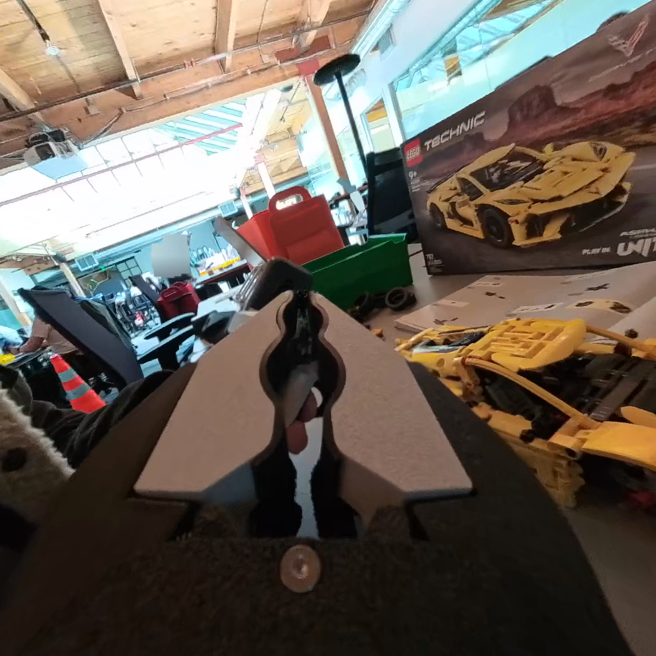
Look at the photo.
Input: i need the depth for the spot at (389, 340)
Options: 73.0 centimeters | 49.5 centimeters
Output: 49.5 centimeters
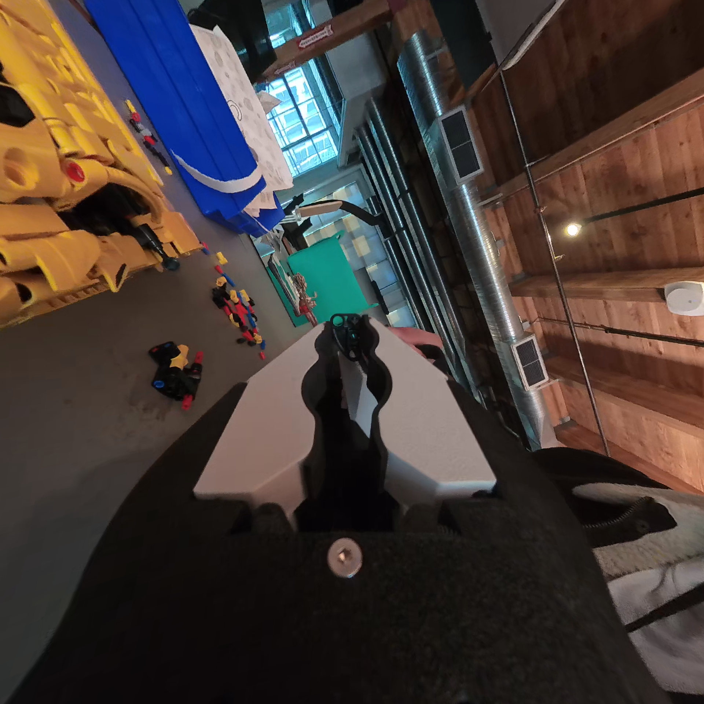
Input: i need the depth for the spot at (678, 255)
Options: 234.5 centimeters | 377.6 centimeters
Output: 234.5 centimeters
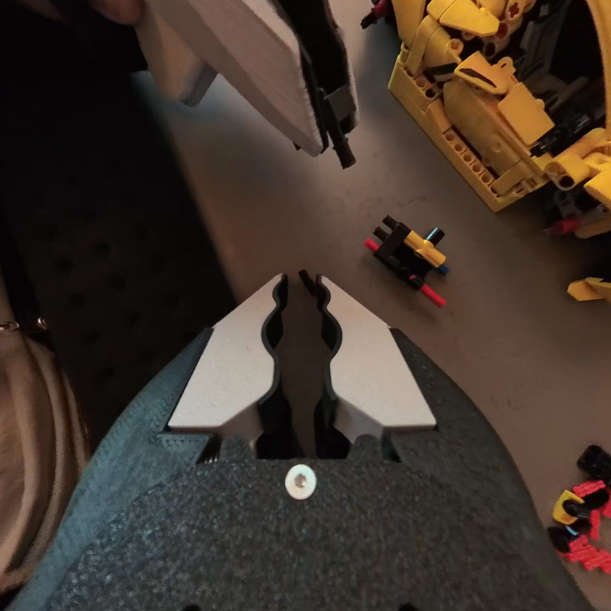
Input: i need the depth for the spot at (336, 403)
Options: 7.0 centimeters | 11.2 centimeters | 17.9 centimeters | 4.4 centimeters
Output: 7.0 centimeters
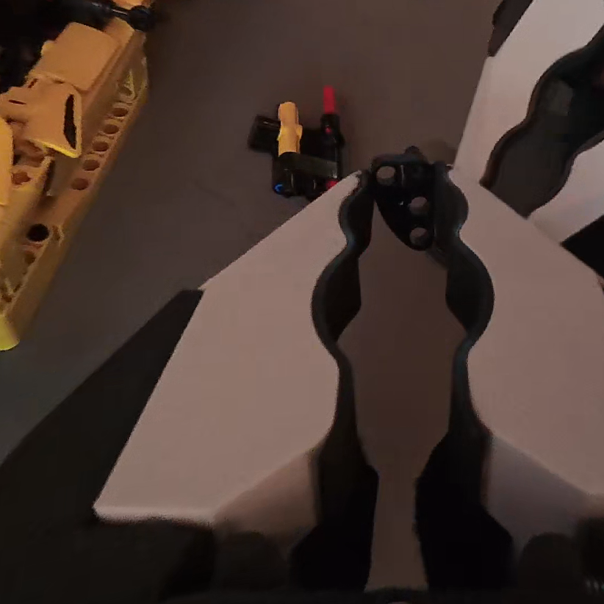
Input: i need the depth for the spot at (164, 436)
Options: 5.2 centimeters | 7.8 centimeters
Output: 7.8 centimeters
